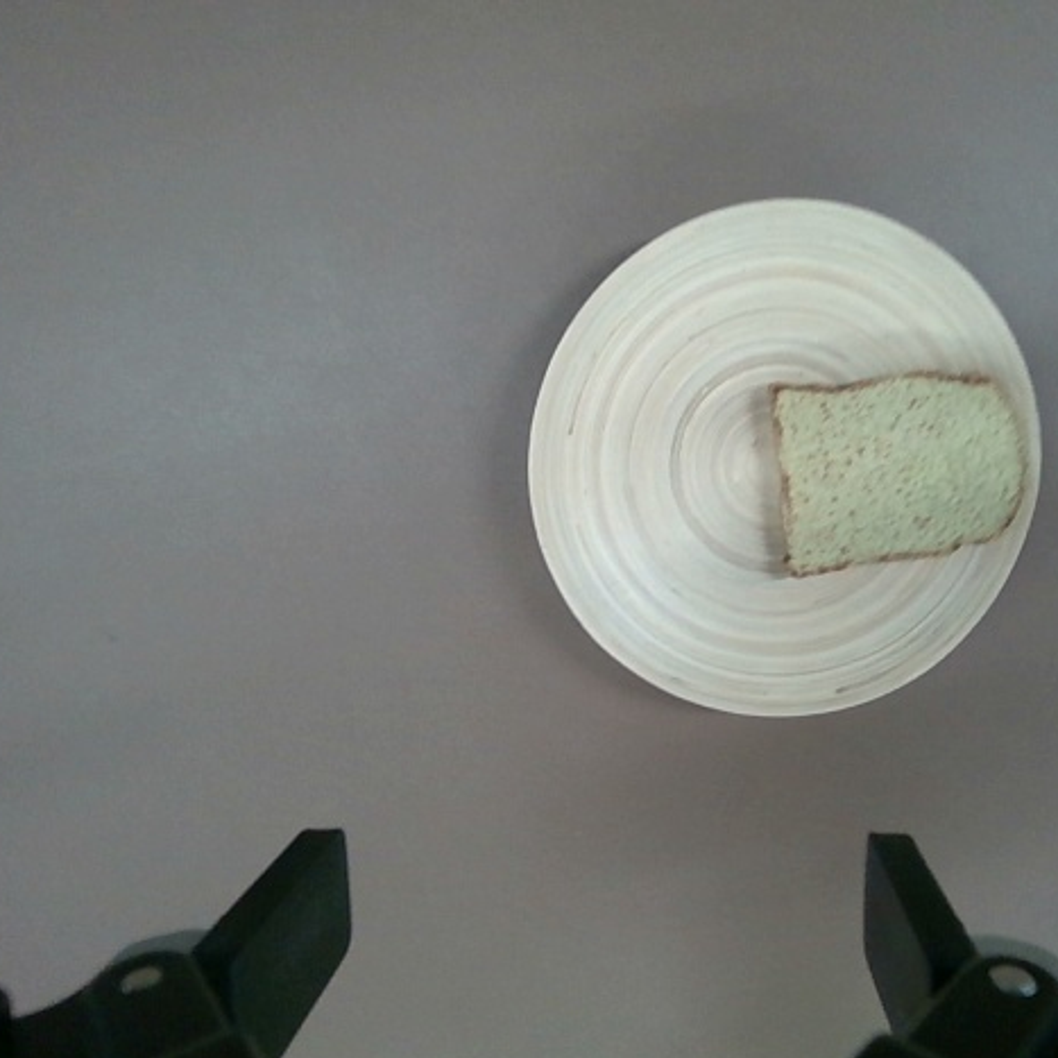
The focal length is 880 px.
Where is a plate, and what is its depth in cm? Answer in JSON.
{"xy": [651, 440], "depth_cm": 52.7}
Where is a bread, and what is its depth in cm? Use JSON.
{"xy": [905, 465], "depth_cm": 52.0}
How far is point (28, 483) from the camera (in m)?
0.512
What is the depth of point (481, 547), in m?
0.548
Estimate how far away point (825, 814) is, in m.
0.605
